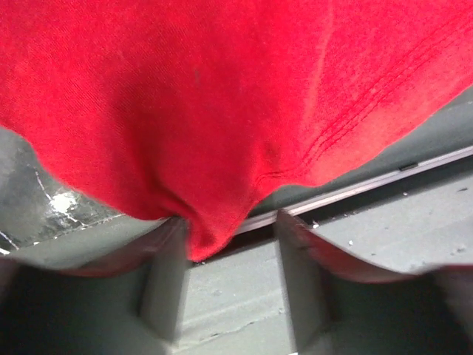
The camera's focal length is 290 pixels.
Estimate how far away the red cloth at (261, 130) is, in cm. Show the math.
True size ≈ 15.8 cm
Opposite edges: (14, 130), (410, 130)
Apparent size = 410 − 14 = 396 px
Depth = focal length × true size ÷ apparent size = 290 × 15.8 ÷ 396 = 11.6 cm
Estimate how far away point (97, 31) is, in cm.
8.8
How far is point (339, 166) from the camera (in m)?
0.134
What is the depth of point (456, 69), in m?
0.117
